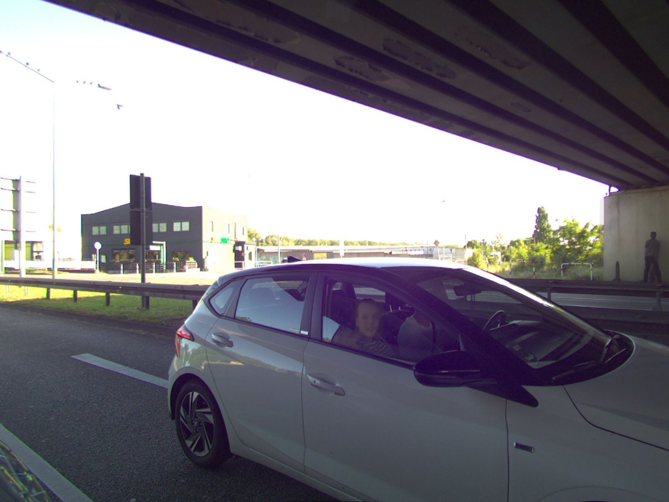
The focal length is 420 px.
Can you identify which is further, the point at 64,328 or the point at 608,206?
the point at 608,206

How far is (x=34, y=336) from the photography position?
26.9 feet

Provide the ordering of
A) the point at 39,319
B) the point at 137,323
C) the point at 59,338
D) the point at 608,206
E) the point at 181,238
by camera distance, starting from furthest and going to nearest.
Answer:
the point at 181,238
the point at 608,206
the point at 39,319
the point at 137,323
the point at 59,338

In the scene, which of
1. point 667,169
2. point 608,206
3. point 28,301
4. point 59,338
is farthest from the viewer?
point 608,206

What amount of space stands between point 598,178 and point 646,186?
153 inches

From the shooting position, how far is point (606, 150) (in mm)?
14414

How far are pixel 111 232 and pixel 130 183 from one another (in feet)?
152

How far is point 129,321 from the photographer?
355 inches

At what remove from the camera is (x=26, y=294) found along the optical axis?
55.3 ft

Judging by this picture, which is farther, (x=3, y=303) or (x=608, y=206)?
(x=608, y=206)

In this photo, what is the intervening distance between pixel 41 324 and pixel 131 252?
46579 millimetres

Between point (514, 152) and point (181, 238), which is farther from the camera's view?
point (181, 238)

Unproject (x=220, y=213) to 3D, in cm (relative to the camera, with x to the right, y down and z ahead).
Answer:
(-1398, -449, 5123)

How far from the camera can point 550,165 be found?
16423mm

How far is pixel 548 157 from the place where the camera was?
1535 cm

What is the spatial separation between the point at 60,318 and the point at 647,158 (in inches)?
862

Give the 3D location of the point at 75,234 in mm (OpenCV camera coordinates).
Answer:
(-40796, -2615, 65745)

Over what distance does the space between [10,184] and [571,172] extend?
1044 inches

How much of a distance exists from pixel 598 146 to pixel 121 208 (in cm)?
5109

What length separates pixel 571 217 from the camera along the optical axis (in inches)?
1899

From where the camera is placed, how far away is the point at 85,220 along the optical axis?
52755 millimetres

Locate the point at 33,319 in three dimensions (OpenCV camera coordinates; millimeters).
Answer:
(-7715, 1709, 10684)

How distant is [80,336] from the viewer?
8.12 metres
